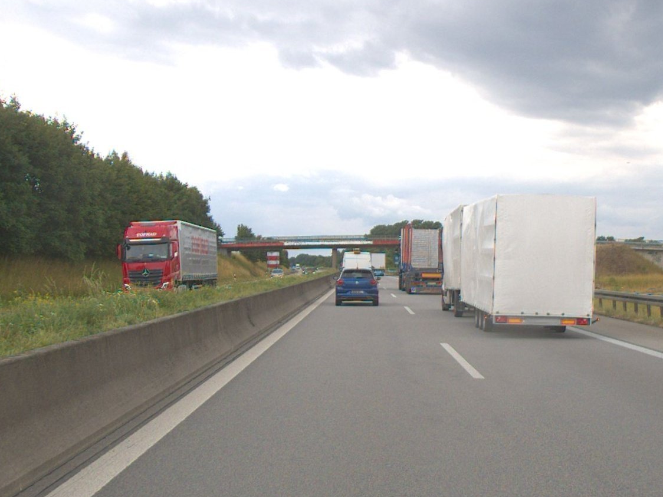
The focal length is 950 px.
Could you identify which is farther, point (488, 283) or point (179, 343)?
point (488, 283)

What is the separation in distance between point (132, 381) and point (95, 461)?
272 cm

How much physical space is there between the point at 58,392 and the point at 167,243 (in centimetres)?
4278

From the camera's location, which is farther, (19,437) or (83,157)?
(83,157)

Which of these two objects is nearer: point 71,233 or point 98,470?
point 98,470

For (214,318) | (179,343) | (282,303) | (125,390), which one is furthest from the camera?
(282,303)

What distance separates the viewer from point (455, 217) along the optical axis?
29855mm

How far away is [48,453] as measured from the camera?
713 cm

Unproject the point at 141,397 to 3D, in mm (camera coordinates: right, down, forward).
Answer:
(-1971, 1484, 10038)

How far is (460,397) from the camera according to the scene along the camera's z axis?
11.0 metres

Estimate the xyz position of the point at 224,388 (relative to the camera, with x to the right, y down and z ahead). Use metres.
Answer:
(-1.33, 1.67, 11.96)

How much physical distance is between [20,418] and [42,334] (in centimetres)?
259

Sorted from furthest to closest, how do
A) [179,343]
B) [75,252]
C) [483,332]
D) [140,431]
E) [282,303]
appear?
[75,252]
[282,303]
[483,332]
[179,343]
[140,431]

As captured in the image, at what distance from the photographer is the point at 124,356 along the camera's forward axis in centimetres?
1007

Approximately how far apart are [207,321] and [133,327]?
14.6 ft

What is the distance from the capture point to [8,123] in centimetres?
6227

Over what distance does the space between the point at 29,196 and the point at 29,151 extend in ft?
9.45

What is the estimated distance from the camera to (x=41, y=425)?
740 cm

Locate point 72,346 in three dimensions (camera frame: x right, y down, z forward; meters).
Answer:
(-2.26, 0.82, 8.46)

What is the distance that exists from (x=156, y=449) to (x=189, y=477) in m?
1.21

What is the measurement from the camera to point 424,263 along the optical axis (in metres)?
62.4

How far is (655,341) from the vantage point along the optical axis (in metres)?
19.2

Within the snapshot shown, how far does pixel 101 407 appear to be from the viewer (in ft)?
28.8
